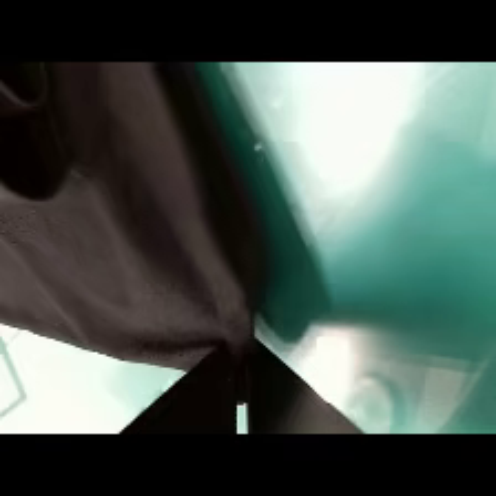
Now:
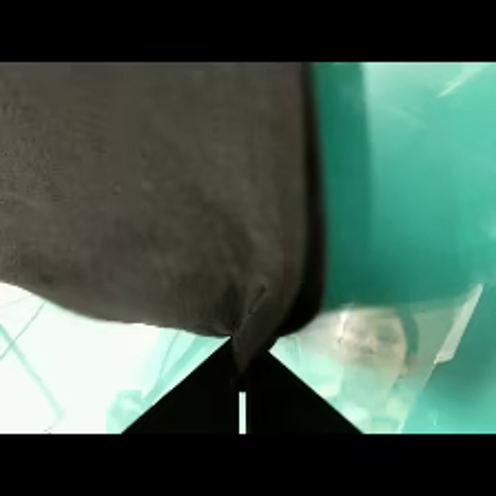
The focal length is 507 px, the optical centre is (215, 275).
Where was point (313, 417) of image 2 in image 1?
on the gripper
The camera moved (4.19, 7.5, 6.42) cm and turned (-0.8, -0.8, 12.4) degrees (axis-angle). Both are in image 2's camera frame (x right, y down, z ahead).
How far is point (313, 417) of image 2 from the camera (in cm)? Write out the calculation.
Match in image 1: it moves with the camera, so can't triangulate
Estimated depth ≈ 11.1 cm
